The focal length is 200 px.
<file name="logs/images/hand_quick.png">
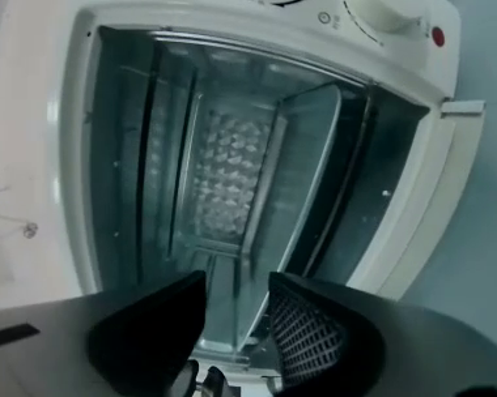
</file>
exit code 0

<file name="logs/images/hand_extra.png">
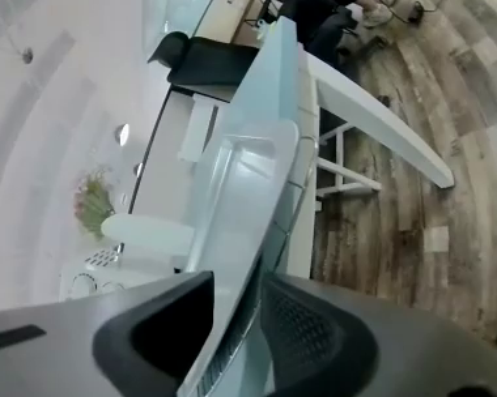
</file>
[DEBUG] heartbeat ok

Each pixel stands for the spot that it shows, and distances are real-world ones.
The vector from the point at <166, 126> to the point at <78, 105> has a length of 3675 mm.
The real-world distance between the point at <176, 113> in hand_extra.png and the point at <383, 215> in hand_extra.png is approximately 1111 mm.
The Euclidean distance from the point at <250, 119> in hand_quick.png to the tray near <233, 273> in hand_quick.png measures 280 mm.
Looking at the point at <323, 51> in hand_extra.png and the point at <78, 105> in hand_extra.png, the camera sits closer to the point at <323, 51> in hand_extra.png.
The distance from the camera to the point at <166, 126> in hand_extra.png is 934 mm.
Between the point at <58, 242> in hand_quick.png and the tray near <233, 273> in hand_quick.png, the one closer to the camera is the point at <58, 242> in hand_quick.png.
